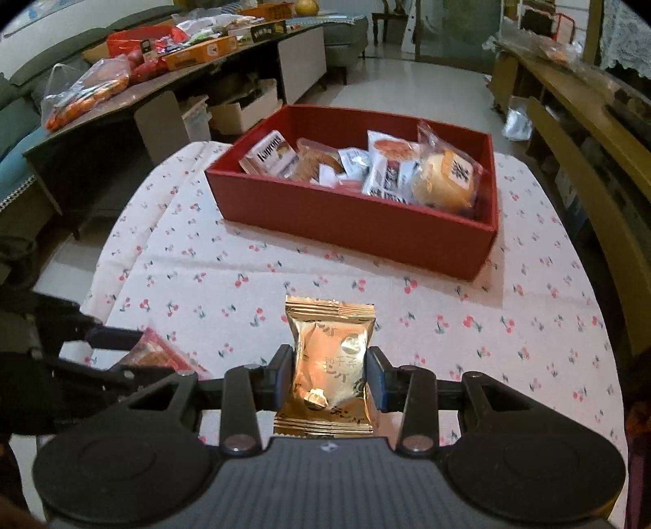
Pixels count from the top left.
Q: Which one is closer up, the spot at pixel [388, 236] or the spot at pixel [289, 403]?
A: The spot at pixel [289, 403].
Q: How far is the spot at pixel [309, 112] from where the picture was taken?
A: Approximately 376 mm.
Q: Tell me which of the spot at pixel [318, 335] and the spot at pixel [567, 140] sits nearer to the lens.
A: The spot at pixel [318, 335].
